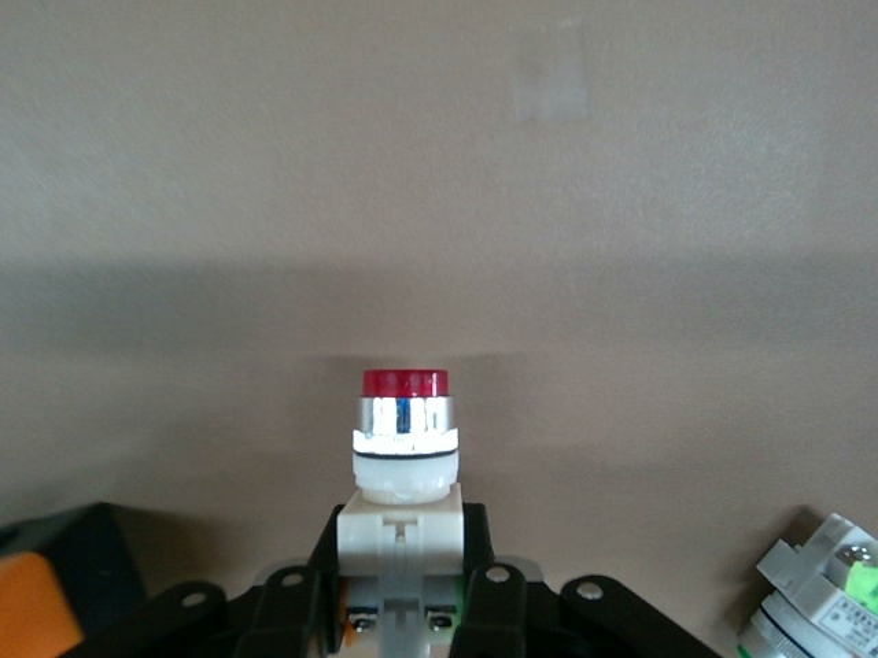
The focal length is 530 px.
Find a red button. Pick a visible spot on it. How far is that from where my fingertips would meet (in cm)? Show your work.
Where the fingertips would meet: at (410, 535), depth ≈ 16.4 cm
Red button: at (379, 383), depth ≈ 13.8 cm
Forward = object depth − fingertip depth = 13.8 − 16.4 = -2.6 cm
Right of the fingertips ≈ -0.6 cm
Down from the fingertips ≈ -5.0 cm
Total distance = √(forward² + right² + down²) = √((-2.6)² + (-0.6)² + (-5.0)²) = 5.7 cm
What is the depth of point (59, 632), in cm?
15.2
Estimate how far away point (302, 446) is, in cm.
18.3
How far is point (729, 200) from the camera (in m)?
0.174
